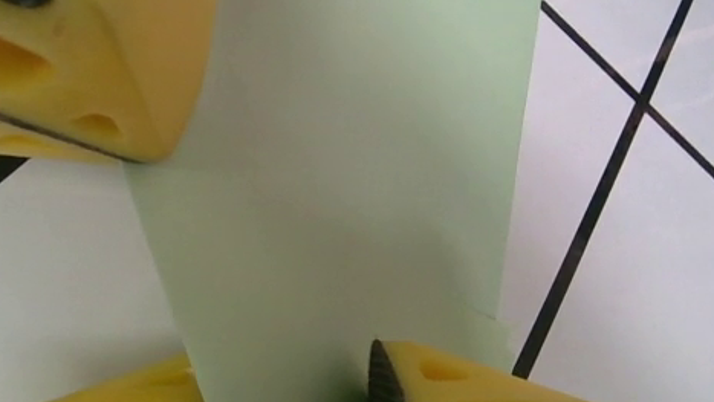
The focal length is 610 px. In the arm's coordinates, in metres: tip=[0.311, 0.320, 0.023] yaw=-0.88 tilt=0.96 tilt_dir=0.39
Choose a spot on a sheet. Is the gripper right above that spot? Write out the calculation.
Sheet: at (372, 118)
Spot straight below the gripper: (299, 378)
Offset right in the picture ≈ 0.018 m
Offset up in the picture ≈ 0.052 m
Picture right, in the arm's axes = (cos(yaw), sin(yaw)) = (cos(-0.88), sin(-0.88)) = (0.637, -0.771)
Picture up, in the arm's axes = (-sin(yaw), cos(yaw)) = (0.771, 0.637)
Move = offset right * picture right + offset up * picture up = 0.018 * (0.637, -0.771) + 0.052 * (0.771, 0.637) = (0.052, 0.019) m
New position = tip + move = (0.311, 0.320) + (0.052, 0.019) = (0.363, 0.339) m
Length of the move = sqrt(0.052^2 + 0.019^2) = 0.055 m
Lined up (within 0.02 m)? 0.055 >= 0.02, so no
